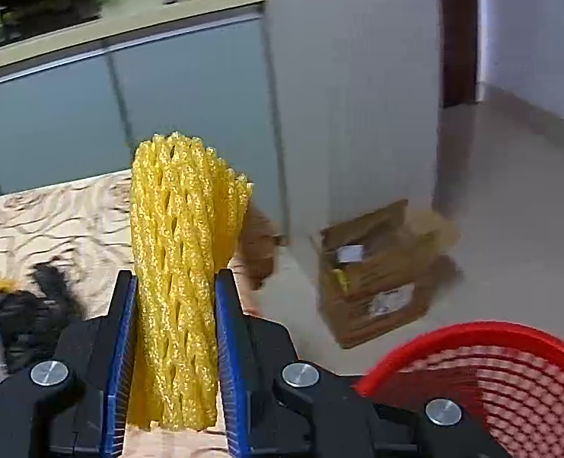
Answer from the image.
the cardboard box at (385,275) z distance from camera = 105 cm.
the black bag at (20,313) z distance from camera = 27 cm.
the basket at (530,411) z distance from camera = 32 cm.
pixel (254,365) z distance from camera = 9 cm.
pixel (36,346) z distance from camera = 28 cm.
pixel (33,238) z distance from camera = 43 cm.
